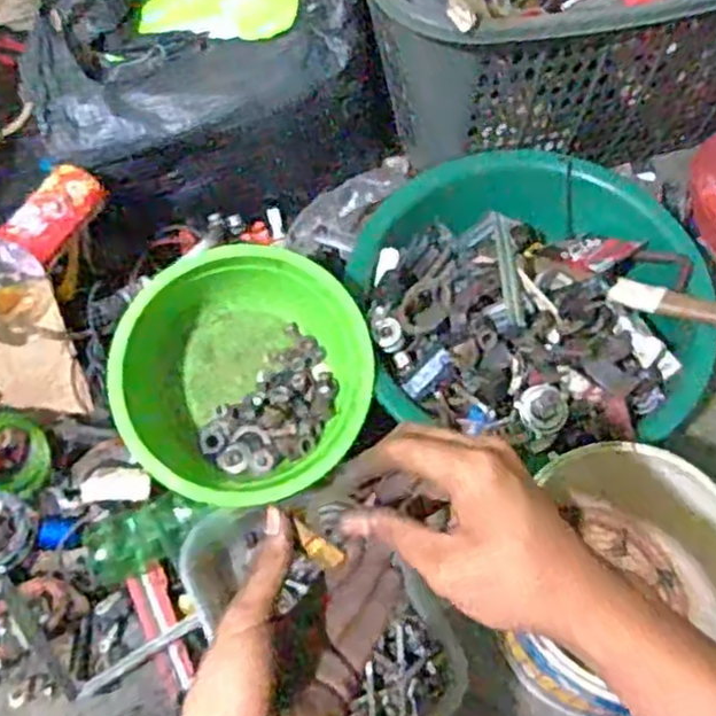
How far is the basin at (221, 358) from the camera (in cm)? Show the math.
Endpoints: (105, 376), (376, 376)
True size ≈ 25.6 cm
Size in pixels = 376 − 105 = 271 px
Focal length ≈ 770 px
Depth = focal length × true size ÷ size in pixels = 770 × 25.6 ÷ 271 = 72.7 cm
